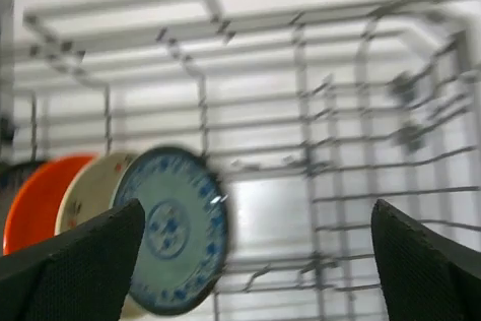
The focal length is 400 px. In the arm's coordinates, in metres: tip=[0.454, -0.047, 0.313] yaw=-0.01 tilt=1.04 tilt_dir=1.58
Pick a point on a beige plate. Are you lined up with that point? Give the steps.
Beige plate: pixel (86, 199)
Spot straight below the gripper: (272, 217)
Error right in the picture ≈ -0.154 m
Error up in the picture ≈ 0.011 m
Picture right, in the arm's axes = (cos(yaw), sin(yaw)) = (cos(-0.01), sin(-0.01)) = (1.000, -0.010)
Picture up, in the arm's axes = (-sin(yaw), cos(yaw)) = (0.010, 1.000)
Move = error right · picture right + error up · picture up = -0.154 · (1.000, -0.010) + 0.011 · (0.010, 1.000) = (-0.154, 0.013) m
New position = tip + move = (0.454, -0.047) + (-0.154, 0.013) = (0.300, -0.034) m
Distance to move = √((-0.154)² + 0.013²) = 0.155 m
Lined up (within 0.02 m)? 0.155 ≥ 0.02, so no
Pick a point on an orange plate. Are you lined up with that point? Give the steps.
Orange plate: pixel (32, 212)
Spot straight below the gripper: (272, 217)
Error right in the picture ≈ -0.196 m
Error up in the picture ≈ 0.000 m
Picture right, in the arm's axes = (cos(yaw), sin(yaw)) = (cos(-0.01), sin(-0.01)) = (1.000, -0.010)
Picture up, in the arm's axes = (-sin(yaw), cos(yaw)) = (0.010, 1.000)
Move = error right · picture right + error up · picture up = -0.196 · (1.000, -0.010) + 0.000 · (0.010, 1.000) = (-0.196, 0.002) m
New position = tip + move = (0.454, -0.047) + (-0.196, 0.002) = (0.258, -0.045) m
Distance to move = √((-0.196)² + 0.002²) = 0.196 m
Lined up (within 0.02 m)? 0.196 ≥ 0.02, so no
